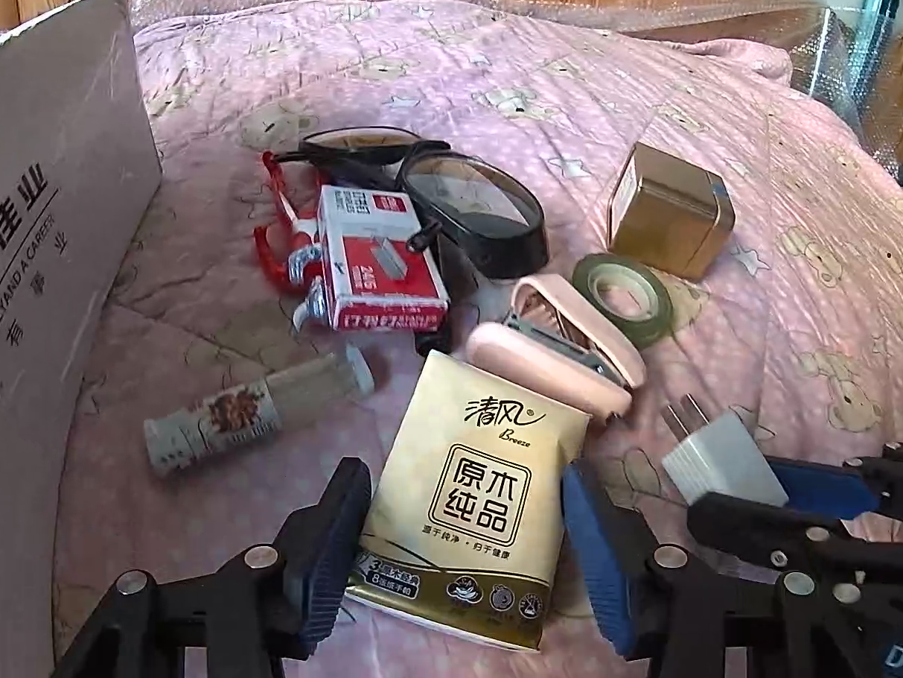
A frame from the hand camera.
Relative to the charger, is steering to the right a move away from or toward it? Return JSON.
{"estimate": "toward"}
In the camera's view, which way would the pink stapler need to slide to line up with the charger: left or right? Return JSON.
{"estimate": "right"}
